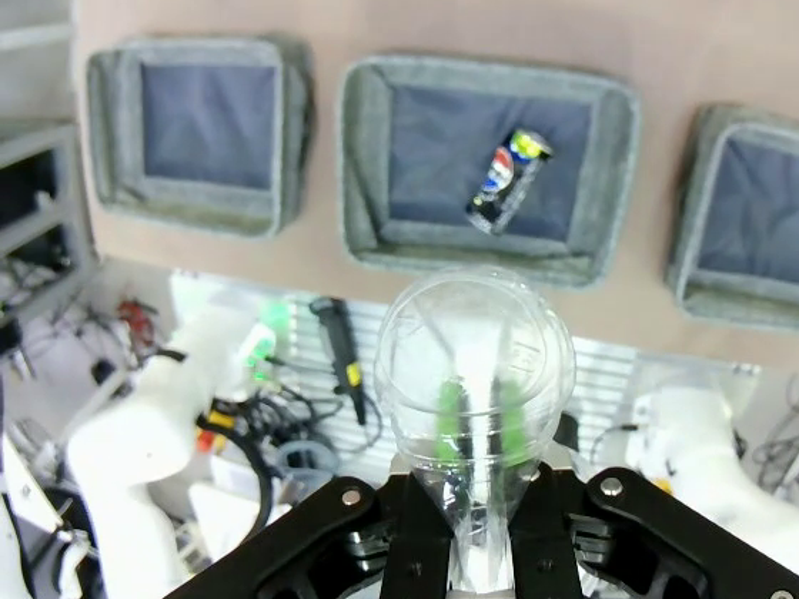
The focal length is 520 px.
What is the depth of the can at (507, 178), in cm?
55.3
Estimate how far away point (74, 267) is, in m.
1.639
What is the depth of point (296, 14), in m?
0.515
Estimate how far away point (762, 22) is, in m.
0.447
